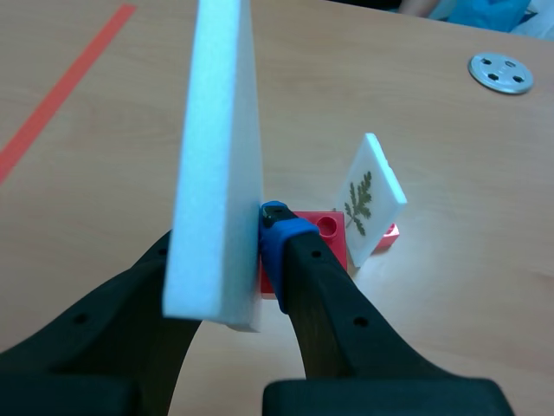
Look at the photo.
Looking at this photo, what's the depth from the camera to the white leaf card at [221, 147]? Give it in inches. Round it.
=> about 3 inches
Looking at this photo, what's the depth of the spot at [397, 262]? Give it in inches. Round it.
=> about 11 inches
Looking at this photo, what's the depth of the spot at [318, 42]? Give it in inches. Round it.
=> about 17 inches
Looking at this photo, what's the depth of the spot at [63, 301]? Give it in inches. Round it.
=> about 9 inches
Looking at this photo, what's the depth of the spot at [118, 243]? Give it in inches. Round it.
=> about 11 inches
